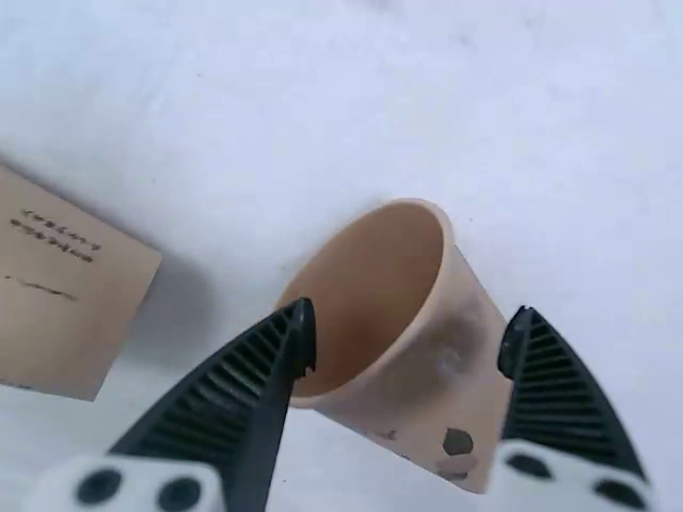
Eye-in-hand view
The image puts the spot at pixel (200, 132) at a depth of 172 mm.
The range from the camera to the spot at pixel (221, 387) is 97 mm.
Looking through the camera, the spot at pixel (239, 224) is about 185 mm away.
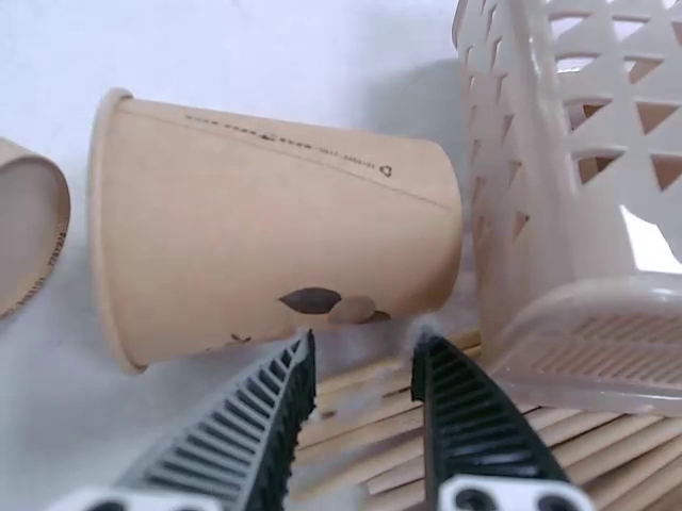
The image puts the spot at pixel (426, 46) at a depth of 224 mm.
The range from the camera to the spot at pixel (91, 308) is 158 mm.
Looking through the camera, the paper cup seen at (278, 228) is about 105 mm away.
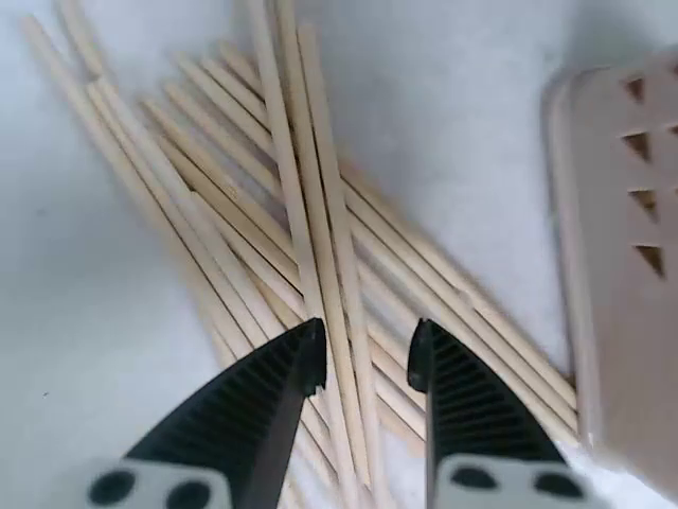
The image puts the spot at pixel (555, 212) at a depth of 173 mm.
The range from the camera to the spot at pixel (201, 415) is 90 mm.
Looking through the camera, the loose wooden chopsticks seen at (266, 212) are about 156 mm away.
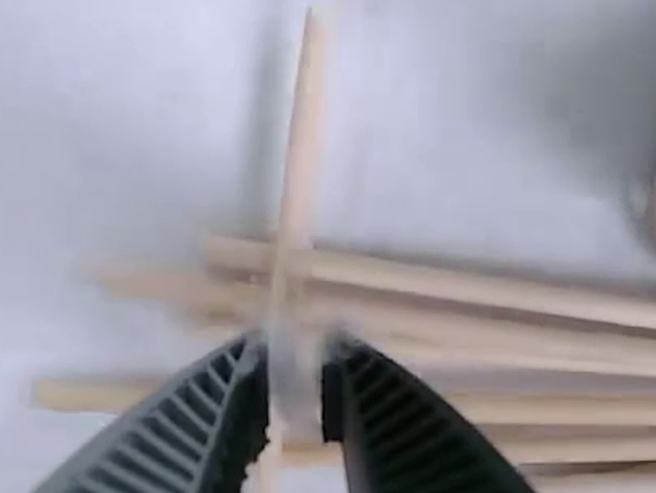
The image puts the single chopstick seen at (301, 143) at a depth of 141 mm.
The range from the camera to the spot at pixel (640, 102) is 141 mm.
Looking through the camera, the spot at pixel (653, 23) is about 138 mm away.
